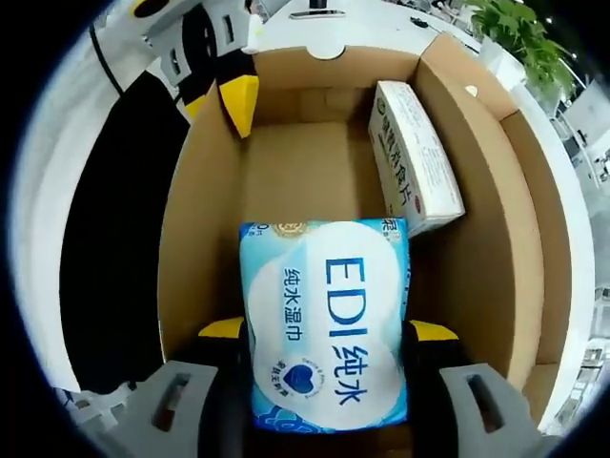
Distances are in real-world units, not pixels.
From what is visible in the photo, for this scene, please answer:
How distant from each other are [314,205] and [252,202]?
0.05 m

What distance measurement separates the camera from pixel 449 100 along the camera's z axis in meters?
0.09

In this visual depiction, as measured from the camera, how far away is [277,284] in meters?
0.09

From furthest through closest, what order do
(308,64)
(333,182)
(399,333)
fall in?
1. (333,182)
2. (308,64)
3. (399,333)

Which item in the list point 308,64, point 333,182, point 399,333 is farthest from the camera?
point 333,182

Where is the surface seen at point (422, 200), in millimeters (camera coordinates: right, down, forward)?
(54, -17, 94)

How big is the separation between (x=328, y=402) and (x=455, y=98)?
0.19 meters

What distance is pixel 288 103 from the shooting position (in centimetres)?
15.2

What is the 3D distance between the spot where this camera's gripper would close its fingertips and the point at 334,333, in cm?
4.4

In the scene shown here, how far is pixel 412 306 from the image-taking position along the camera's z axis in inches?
5.24

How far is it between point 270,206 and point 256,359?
0.11 m

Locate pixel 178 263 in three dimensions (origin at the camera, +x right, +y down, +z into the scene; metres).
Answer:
(-0.064, 0.014, 0.074)

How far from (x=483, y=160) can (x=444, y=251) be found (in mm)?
64

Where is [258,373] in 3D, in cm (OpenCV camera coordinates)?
(-3.0, 6.9, 7.9)

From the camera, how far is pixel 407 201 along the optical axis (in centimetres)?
11.4

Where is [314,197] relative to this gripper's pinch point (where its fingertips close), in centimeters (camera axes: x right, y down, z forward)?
(-1.6, -8.5, 3.4)

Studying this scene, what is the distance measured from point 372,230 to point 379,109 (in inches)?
4.11

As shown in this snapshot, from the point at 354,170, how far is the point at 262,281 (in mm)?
123

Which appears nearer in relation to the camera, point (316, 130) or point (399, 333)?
point (399, 333)

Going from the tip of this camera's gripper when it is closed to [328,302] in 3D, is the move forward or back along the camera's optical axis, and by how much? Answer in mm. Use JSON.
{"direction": "back", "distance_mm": 39}

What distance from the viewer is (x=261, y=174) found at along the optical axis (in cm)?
16.7

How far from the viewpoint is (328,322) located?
86 mm

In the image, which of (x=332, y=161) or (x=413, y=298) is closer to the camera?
(x=413, y=298)

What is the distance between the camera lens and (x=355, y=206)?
0.16 m

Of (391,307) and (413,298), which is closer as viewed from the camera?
(391,307)

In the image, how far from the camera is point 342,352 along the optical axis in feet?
0.27

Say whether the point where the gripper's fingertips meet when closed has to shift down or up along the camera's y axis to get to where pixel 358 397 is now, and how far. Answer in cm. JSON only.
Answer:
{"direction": "down", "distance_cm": 2.6}
